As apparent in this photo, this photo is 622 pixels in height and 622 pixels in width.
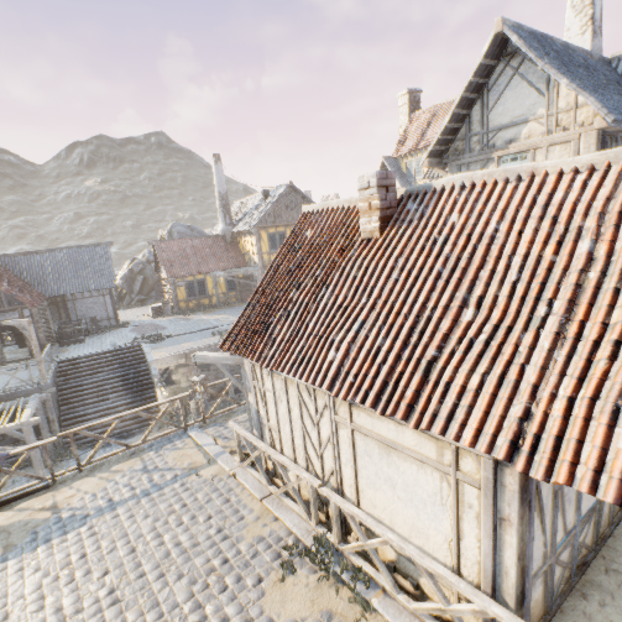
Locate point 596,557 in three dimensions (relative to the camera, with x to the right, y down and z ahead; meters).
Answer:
(4.50, 3.89, 6.25)

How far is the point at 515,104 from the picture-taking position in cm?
1144

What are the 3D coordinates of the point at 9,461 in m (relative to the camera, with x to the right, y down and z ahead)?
(-13.25, 6.64, 16.56)

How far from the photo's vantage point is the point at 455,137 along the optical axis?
12.9 m

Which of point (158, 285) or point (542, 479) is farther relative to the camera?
point (158, 285)

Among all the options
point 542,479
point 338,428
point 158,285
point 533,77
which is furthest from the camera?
point 158,285

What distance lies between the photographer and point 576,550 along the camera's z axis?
18.6ft

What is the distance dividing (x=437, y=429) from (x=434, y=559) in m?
2.13

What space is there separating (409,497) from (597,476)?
8.35 feet

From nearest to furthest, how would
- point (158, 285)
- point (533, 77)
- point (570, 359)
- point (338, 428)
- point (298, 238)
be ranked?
point (570, 359), point (338, 428), point (298, 238), point (533, 77), point (158, 285)

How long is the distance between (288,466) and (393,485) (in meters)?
2.41

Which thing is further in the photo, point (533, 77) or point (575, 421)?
point (533, 77)

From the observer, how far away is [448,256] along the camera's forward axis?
626cm

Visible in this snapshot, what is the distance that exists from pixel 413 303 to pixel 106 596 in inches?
272

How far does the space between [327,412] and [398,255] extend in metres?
2.99

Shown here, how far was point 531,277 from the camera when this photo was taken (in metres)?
5.12

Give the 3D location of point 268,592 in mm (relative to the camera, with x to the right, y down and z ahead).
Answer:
(-668, 4480, 6051)

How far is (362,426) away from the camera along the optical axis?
5.98 meters

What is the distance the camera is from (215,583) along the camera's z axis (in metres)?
6.31

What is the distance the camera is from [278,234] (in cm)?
3100

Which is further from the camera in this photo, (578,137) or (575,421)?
(578,137)

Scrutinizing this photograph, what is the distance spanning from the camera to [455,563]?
16.5ft

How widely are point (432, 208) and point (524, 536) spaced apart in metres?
5.12
